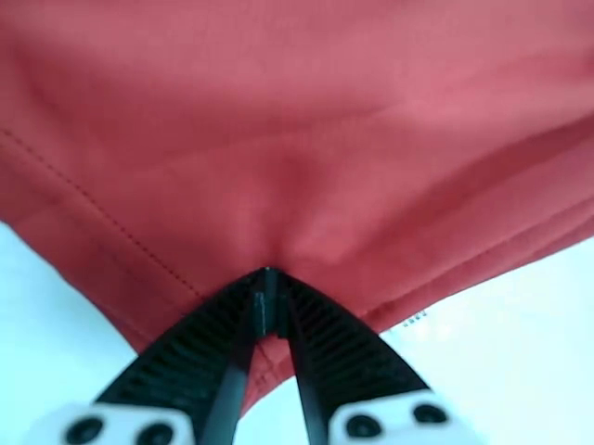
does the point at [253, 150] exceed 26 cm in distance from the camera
no
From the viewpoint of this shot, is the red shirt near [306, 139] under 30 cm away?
yes
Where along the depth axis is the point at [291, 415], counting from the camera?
14.8 cm
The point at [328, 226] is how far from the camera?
12.0 cm
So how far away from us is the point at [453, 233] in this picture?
12.6 cm
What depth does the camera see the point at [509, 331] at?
13.4 cm
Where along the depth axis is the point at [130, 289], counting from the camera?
11.9 cm
